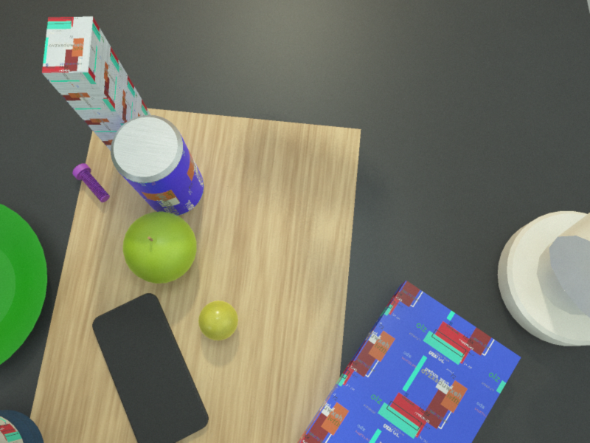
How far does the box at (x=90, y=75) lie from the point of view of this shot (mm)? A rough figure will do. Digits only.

439

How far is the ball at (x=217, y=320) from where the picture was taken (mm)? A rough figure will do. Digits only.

539

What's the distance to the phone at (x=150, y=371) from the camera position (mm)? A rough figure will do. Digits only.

558

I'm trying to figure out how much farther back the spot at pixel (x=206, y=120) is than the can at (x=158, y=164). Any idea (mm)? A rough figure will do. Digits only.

143

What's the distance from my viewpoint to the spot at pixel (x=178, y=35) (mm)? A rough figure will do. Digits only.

666

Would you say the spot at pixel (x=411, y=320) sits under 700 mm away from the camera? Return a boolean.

True

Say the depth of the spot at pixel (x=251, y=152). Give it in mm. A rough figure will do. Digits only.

626

